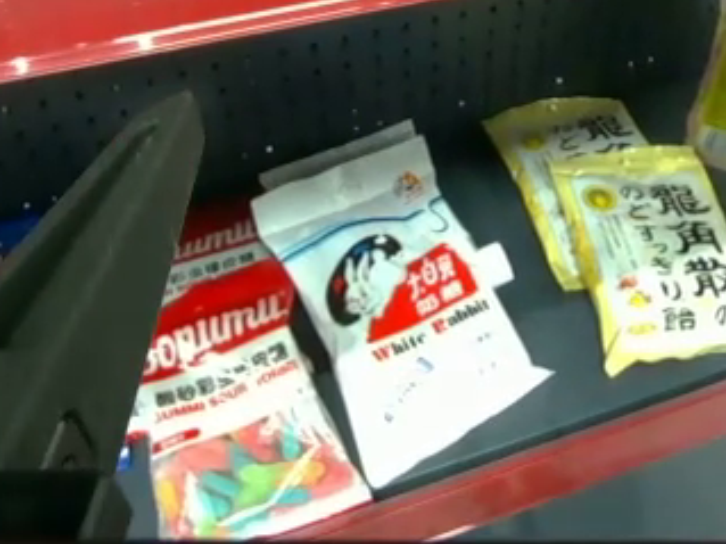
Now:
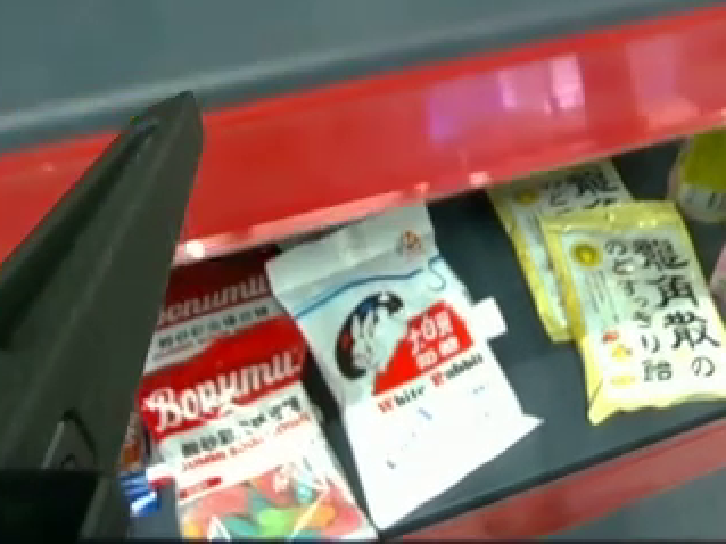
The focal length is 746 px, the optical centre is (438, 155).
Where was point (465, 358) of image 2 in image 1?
[469, 304]
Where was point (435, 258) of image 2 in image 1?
[437, 199]
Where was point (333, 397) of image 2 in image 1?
[323, 344]
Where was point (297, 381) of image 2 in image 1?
[283, 326]
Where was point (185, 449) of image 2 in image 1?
[159, 398]
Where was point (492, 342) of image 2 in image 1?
[498, 289]
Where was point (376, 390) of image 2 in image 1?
[371, 337]
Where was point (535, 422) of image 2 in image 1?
[546, 373]
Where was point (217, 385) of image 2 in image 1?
[196, 331]
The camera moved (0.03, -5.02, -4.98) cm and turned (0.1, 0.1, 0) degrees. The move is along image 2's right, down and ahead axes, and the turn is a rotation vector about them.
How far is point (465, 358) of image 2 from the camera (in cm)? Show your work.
In image 1: (469, 304)
Lens distortion: small
Without the rotation = (469, 304) rotated by (-0.1, -0.1, 0) degrees = (468, 305)
Disparity in y = 305 - 358 = -53 px
Pixels from centre = 305 - 155 = 150 px
Depth = (focal length * move down - pixels from centre * move ahead) / disparity = (746 * (-5.02) - 150 * (-4.98)) / (-53) = (-3744.92 - (-747)) / (-53) = -2997.92 / (-53) = 56.6 cm
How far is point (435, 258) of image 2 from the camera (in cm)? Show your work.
In image 1: (437, 199)
Lens distortion: small
Without the rotation = (437, 199) rotated by (-0.1, -0.1, 0) degrees = (436, 200)
Disparity in y = 200 - 258 = -58 px
Pixels from centre = 200 - 155 = 45 px
Depth = (focal length * move down - pixels from centre * move ahead) / disparity = (746 * (-5.02) - 45 * (-4.98)) / (-58) = (-3744.92 - (-224.1)) / (-58) = -3520.82 / (-58) = 60.7 cm
